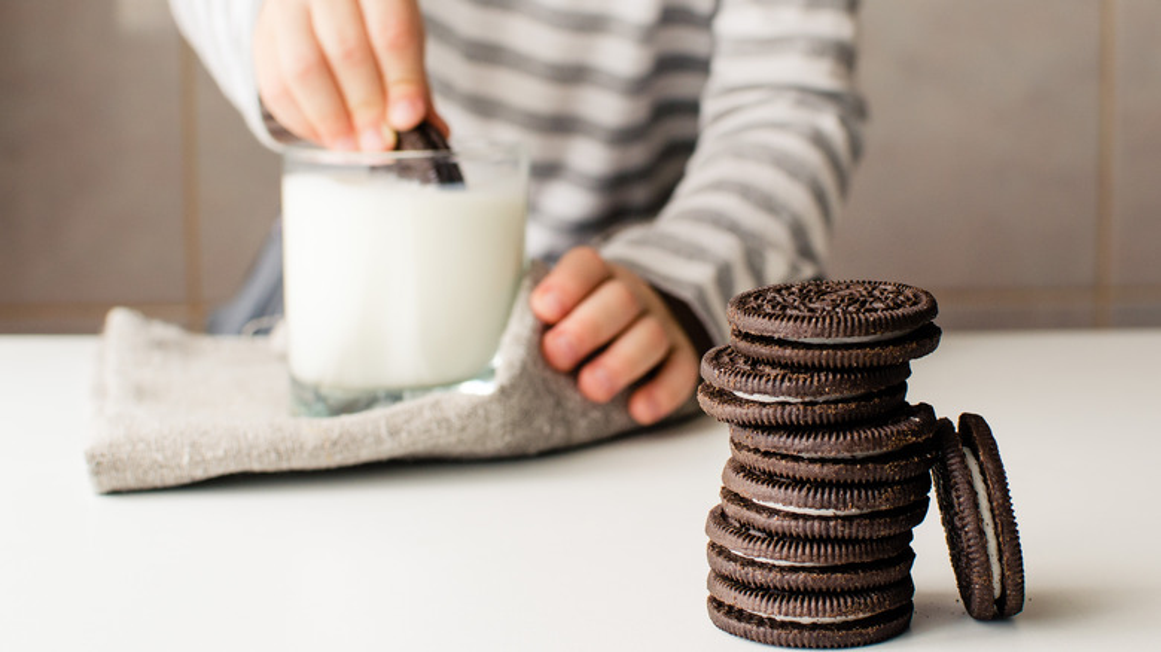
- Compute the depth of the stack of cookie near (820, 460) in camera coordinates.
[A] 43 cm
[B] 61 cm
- A
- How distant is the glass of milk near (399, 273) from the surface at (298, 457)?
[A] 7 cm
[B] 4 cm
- A
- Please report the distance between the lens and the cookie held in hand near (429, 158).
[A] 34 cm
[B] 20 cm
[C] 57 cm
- C
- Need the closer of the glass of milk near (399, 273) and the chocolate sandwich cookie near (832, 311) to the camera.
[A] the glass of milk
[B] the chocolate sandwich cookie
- B
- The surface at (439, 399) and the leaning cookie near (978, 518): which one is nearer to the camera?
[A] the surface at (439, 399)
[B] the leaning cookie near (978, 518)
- B
